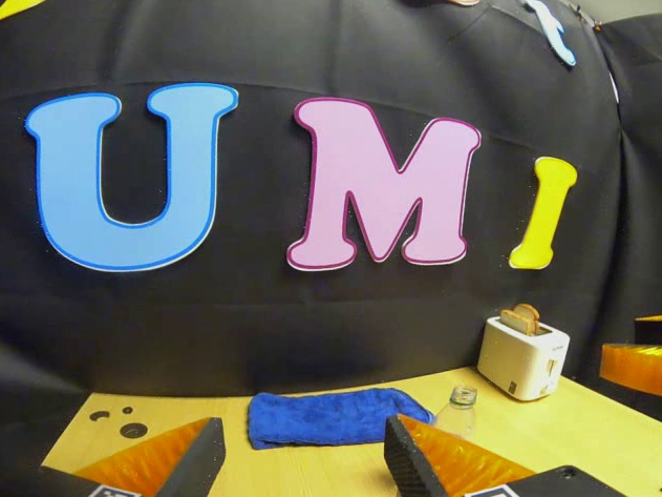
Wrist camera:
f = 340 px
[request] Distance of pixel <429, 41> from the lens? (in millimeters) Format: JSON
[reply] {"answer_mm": 506}
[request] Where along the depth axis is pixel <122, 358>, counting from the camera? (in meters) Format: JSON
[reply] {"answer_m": 0.504}
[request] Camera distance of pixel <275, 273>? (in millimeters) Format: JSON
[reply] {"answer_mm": 525}
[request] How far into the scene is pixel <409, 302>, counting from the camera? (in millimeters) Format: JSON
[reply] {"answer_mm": 622}
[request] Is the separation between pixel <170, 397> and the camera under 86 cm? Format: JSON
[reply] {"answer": true}
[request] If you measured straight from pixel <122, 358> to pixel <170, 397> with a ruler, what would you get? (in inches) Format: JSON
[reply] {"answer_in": 6.2}
